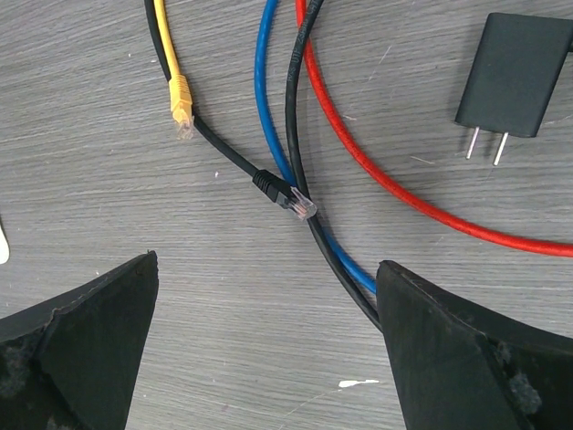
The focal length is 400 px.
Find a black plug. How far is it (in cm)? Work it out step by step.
Position in the image: (525, 45)
Edge pixels: (469, 73), (549, 98)
Span in pixels = sqrt((549 - 469)^2 + (98 - 73)^2) = 84 px
Physical span: about 3.5 cm
Depth = focal length * physical span / span in pixels = 400 * 3.5 / 84 = 16.7 cm
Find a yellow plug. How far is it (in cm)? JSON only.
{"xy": [178, 82], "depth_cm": 25.1}
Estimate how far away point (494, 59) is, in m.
0.173
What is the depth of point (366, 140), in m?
0.226
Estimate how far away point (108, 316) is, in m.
0.106
